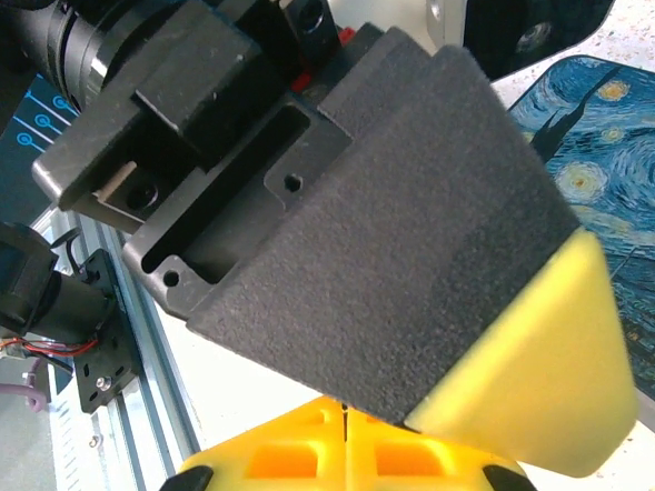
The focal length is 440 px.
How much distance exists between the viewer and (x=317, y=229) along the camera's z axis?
0.061 metres

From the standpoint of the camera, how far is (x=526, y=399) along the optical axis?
0.193ft

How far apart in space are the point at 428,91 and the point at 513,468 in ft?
0.182

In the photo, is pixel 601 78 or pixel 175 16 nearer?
pixel 175 16

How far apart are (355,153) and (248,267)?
2.2 cm

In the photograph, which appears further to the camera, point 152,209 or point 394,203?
point 152,209

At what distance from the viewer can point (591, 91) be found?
0.721 feet

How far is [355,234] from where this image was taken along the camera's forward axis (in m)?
0.060

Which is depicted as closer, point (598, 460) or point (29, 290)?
point (598, 460)

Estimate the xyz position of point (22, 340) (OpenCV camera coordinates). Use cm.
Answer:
(-29.3, 9.2, 42.1)

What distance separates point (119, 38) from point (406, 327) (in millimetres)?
101

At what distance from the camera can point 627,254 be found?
0.575 feet

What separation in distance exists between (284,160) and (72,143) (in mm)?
35

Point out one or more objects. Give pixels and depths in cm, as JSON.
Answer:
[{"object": "box", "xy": [616, 197], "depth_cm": 18.9}]

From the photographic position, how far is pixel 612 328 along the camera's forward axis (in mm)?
60

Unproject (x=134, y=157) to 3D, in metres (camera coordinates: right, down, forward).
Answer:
(-0.033, -0.015, 0.076)

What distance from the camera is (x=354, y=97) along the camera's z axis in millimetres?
71

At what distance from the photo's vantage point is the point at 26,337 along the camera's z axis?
44.1cm
